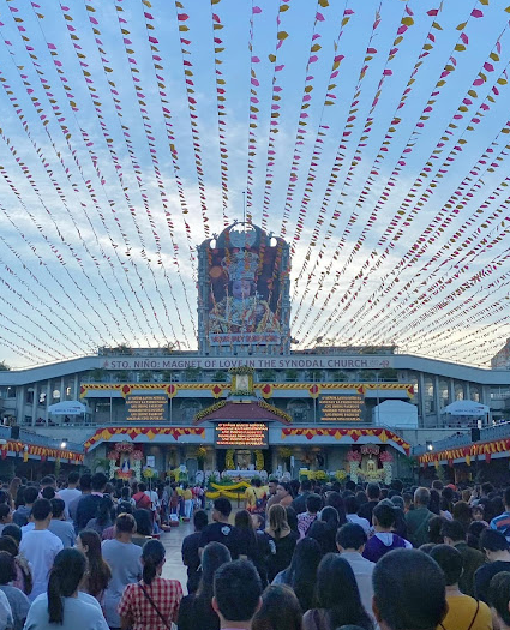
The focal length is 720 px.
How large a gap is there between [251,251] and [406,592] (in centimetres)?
5258

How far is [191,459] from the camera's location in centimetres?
4475

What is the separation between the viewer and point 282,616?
336 cm

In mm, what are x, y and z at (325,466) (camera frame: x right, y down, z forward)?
(4370, 9346, 44570)

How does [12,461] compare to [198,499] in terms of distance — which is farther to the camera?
[12,461]

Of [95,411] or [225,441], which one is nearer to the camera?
[225,441]

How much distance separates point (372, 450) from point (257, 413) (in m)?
7.08

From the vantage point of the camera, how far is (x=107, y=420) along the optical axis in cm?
4956

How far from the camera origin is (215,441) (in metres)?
41.8

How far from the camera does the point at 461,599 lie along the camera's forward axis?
410 centimetres

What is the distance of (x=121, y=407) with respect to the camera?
49786mm

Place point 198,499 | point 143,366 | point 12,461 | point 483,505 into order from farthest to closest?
1. point 143,366
2. point 12,461
3. point 198,499
4. point 483,505

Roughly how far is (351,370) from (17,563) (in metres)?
44.7

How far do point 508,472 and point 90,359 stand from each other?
30636 millimetres

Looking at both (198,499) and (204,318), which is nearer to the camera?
(198,499)

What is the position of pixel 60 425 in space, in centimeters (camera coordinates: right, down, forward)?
(-1270, 721, 4673)

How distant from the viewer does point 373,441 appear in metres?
41.3

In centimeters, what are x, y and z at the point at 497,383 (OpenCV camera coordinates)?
(1706, 482, 5097)

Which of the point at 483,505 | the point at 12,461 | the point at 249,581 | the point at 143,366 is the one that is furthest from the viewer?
the point at 143,366

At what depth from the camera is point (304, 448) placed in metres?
44.2

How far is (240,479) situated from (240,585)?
89.9 ft

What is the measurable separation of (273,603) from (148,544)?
193cm

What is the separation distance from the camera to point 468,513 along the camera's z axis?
7517mm
